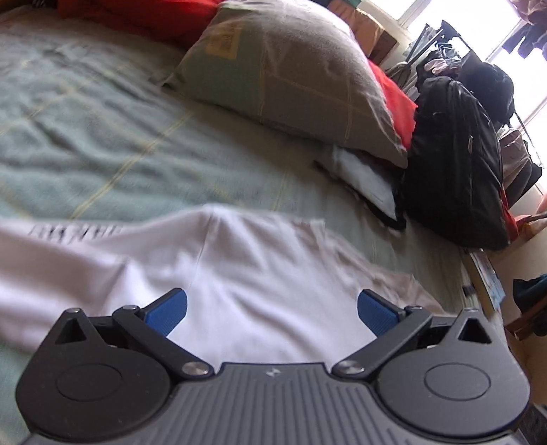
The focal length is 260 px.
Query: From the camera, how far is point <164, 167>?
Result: Depth: 187mm.
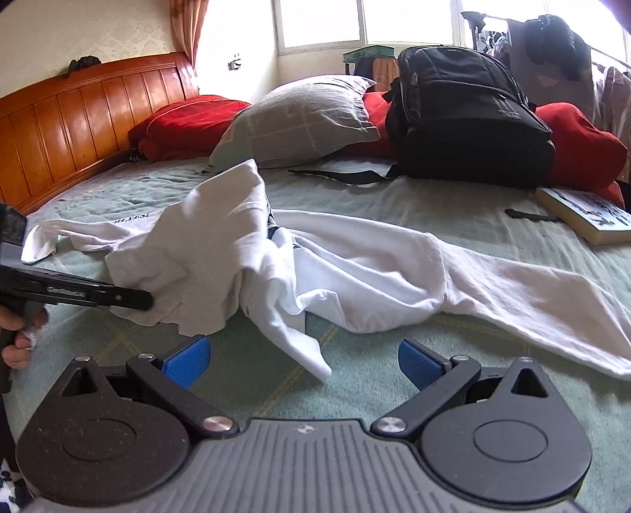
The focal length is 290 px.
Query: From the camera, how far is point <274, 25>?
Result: Depth: 2007mm.
